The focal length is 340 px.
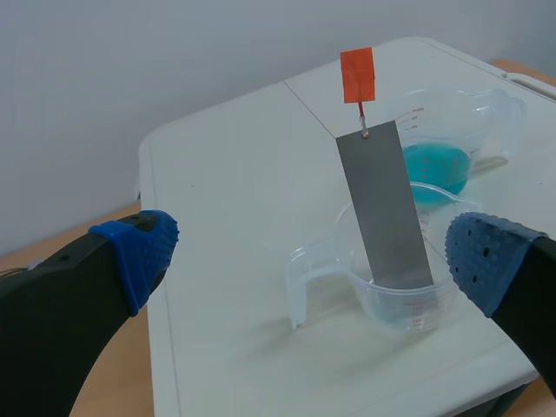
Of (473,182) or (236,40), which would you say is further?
(236,40)

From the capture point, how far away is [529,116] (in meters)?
0.40

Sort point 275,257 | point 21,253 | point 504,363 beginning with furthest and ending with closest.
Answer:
point 21,253 → point 275,257 → point 504,363

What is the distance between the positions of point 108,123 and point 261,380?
0.63 meters

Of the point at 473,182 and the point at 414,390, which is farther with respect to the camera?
the point at 473,182

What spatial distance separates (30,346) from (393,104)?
13.99 inches

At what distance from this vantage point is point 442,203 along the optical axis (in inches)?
13.44

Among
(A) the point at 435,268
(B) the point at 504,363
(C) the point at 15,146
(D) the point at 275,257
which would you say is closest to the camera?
(B) the point at 504,363

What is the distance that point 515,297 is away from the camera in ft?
0.27

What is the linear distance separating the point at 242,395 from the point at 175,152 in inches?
14.18

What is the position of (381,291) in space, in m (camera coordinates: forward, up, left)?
(0.262, -0.059, -0.077)

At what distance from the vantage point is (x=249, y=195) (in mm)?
408

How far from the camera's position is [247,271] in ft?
1.09

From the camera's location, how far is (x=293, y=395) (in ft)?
0.81

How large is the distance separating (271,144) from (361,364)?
0.31m

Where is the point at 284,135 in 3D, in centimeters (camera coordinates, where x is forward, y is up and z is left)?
(48.0, 11.2, -0.5)

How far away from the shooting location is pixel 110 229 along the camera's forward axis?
87mm

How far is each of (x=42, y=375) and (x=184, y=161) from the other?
1.447ft

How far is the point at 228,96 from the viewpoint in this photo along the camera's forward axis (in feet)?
2.46

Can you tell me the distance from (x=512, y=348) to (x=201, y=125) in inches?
19.06

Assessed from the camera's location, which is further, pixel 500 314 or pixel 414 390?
pixel 414 390

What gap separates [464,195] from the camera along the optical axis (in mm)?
342

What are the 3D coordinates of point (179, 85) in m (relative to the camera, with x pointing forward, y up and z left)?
(0.695, 0.265, 0.207)
